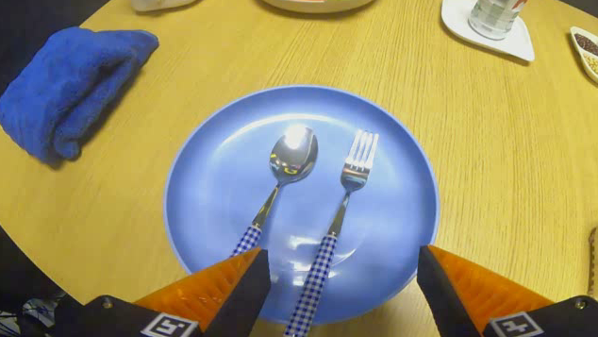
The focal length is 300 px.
When you look at this photo, can you tell me which of the two, the surface at x=124, y=87 or the surface at x=329, y=180, is positioned farther away from the camera that took it?
surface at x=124, y=87
How far does the camera sit from the blue plate @ x=201, y=176 in cm? Leave out the unit.
24
Depth estimate for the surface at x=265, y=143, please. (in cm) Leave out the unit.
26
What's the camera depth reading for the surface at x=94, y=107 in cm? Leave out the unit.
26
Along the viewing direction, how far away is the surface at x=280, y=150 in cm? Leave out the unit.
25
What is the depth value of the surface at x=371, y=183 in cm? Leave out the unit.
24
I want to know how far the surface at x=95, y=90 is from the camera. (in cm) Leave out the unit.
26
